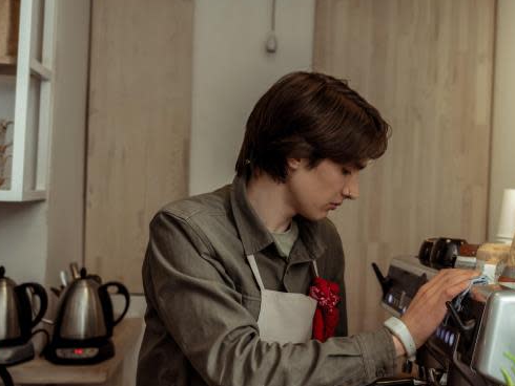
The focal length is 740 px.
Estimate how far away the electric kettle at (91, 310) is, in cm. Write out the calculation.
Opposite edges: (84, 267), (84, 365)
Real span ≈ 27.7 cm
Apparent span = 365 - 267 = 98 px
Distance from the camera = focal length * real span / apparent span = 740 * 27.7 / 98 = 209.2 cm
